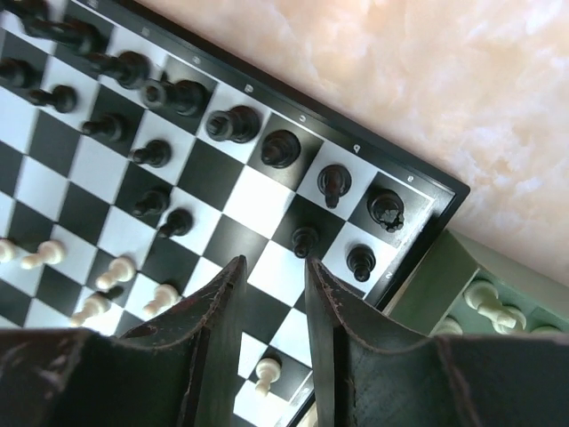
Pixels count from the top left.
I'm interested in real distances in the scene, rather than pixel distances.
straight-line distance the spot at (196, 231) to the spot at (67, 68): 0.12 m
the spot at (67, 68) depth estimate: 0.19 m
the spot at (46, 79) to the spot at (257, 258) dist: 0.16 m
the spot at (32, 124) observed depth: 0.21 m
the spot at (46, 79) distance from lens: 0.20 m
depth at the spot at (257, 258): 0.20 m
